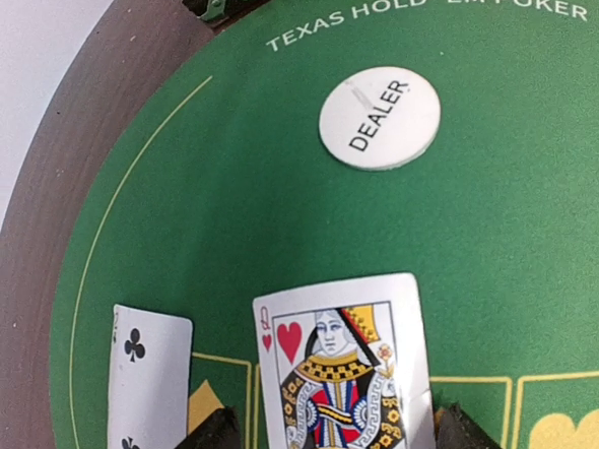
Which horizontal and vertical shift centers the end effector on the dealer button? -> 1.5 cm to the right / 8.2 cm up
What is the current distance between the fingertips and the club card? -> ~9.3 cm
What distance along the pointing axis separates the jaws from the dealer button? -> ~7.0 cm
